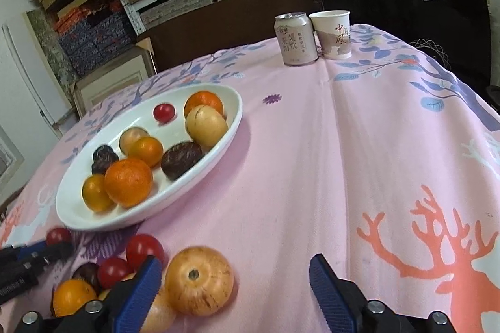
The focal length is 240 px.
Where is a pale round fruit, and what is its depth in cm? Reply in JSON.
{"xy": [205, 124], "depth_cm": 21.5}
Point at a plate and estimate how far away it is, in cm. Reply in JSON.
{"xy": [71, 209], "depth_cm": 23.6}
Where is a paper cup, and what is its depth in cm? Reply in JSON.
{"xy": [332, 24], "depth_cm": 29.6}
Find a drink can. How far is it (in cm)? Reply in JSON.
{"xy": [294, 30], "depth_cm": 31.5}
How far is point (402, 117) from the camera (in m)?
0.18
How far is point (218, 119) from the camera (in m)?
0.22
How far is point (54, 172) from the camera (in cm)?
38.9
